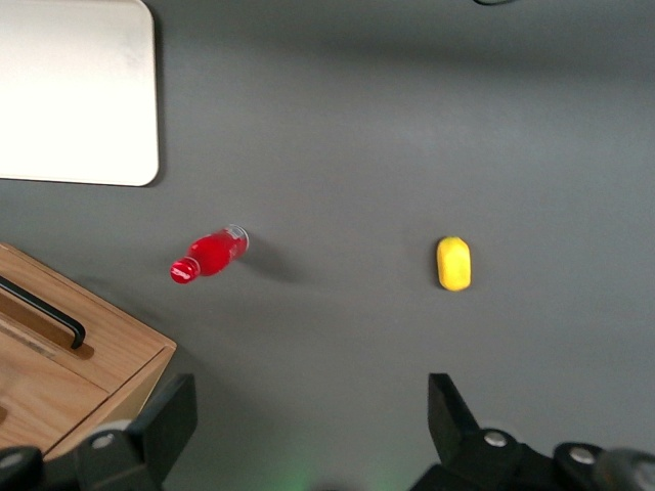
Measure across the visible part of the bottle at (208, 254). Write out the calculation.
True size ≈ 5.1 cm
Edges: (201, 237), (216, 273)
Size in the image = √((216 − 201)² + (273 − 237)²) = 39 px
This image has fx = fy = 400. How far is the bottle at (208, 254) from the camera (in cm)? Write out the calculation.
Distance = focal length × true size / size in the image = 400 × 5.1 / 39 = 52.3 cm
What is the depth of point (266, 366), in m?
0.667
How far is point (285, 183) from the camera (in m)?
0.601
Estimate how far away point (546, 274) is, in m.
0.607
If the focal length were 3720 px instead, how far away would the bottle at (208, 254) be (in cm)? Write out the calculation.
Distance = focal length × true size / size in the image = 3720 × 5.1 / 39 = 486.5 cm
